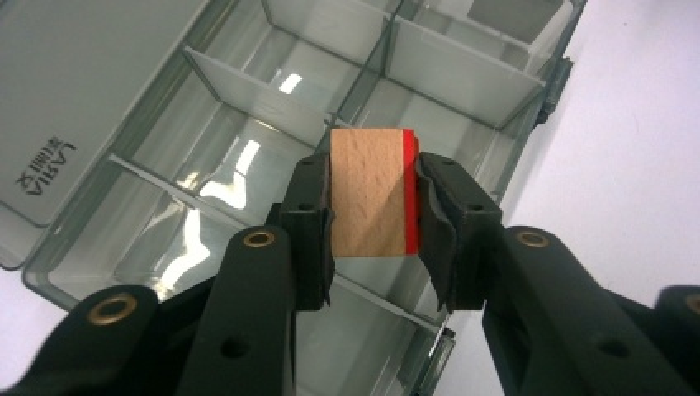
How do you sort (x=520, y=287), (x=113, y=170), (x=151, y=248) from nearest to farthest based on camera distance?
(x=520, y=287), (x=113, y=170), (x=151, y=248)

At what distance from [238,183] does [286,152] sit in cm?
2.6

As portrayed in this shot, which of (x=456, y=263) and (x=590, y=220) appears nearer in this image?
(x=456, y=263)

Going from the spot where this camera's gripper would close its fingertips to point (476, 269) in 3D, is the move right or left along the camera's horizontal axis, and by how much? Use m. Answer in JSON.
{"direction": "right", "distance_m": 0.017}

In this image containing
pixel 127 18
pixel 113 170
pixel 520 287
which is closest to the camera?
pixel 520 287

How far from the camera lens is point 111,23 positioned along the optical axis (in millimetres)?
180

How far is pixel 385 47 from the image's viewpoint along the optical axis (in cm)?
14.9

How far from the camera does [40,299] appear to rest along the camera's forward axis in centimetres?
15.3

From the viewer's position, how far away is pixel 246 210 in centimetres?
16.2

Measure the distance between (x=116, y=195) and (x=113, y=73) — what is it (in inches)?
2.43

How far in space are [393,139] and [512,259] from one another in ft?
0.134

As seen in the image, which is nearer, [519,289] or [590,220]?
[519,289]

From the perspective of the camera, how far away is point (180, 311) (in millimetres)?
67

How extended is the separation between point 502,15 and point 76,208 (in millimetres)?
197

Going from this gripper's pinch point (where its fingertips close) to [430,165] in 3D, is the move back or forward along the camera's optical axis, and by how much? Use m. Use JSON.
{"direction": "back", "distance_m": 0.020}

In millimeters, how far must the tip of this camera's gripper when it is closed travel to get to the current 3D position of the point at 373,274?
55

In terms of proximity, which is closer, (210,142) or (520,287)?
(520,287)

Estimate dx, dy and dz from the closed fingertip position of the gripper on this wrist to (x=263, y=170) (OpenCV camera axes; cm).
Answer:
(-5.0, -1.5, 5.4)

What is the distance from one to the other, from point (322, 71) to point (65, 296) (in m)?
0.140

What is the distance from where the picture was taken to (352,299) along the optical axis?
0.154m

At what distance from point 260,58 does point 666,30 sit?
0.210m

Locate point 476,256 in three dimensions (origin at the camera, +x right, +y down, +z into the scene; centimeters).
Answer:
(2.7, 1.2, 7.6)

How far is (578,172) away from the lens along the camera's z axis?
168 millimetres

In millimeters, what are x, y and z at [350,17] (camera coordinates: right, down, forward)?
(0, -75, 149)

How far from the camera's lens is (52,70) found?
0.174 m

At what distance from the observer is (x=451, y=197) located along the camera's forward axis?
78mm

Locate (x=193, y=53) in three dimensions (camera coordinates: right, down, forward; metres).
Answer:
(-0.059, -0.054, 0.134)
